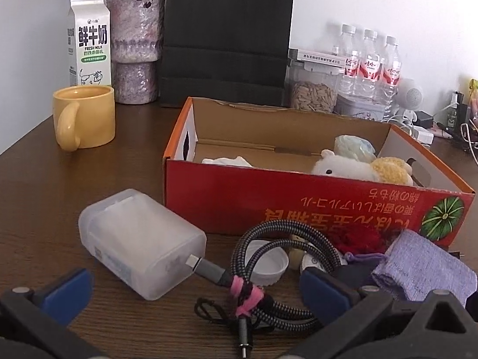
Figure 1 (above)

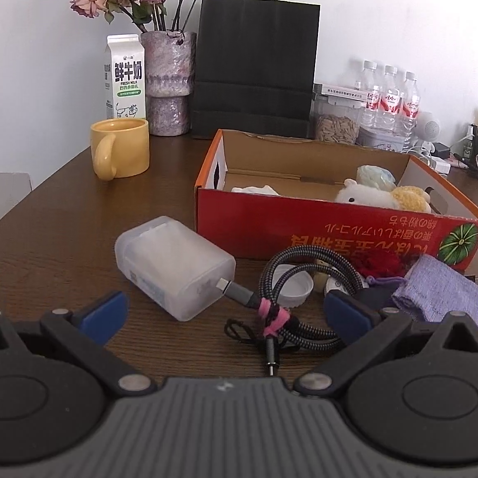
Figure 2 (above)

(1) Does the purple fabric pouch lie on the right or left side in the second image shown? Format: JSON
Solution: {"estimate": "right"}
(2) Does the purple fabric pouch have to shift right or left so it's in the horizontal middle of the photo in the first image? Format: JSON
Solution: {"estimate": "left"}
